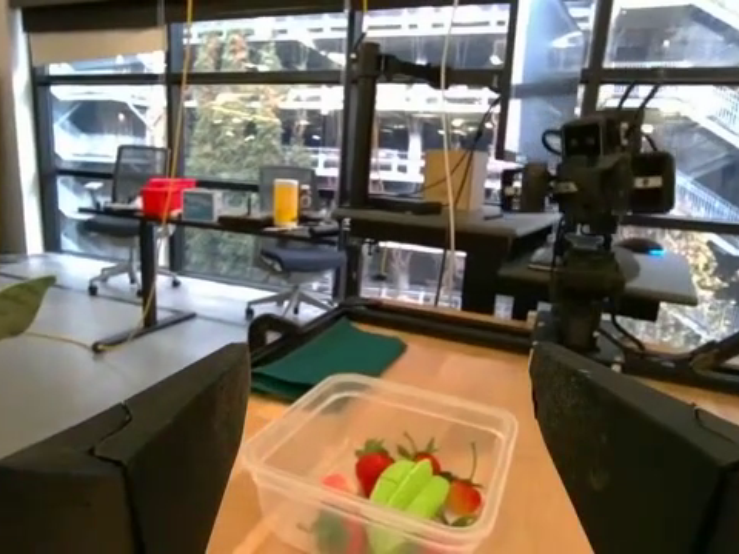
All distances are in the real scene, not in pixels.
Please estimate how far the spot at x=336, y=82 lies from the spot at x=262, y=476.
=> 3.30 m
hey which is further back, the spot at x=481, y=40 or the spot at x=262, y=476
=> the spot at x=481, y=40
is the spot at x=427, y=222 nearer to camera compared to the spot at x=727, y=305
(Y/N)
=> Y
Which of the spot at x=336, y=82 and the spot at x=733, y=122 is at the greater distance from the camera?
=> the spot at x=336, y=82
How far is the spot at x=684, y=116 from where the picture was taken?
=> 2.84 m
Give the 3D distance separating the spot at x=727, y=305 and the spot at x=684, y=116.
=> 1.11 m
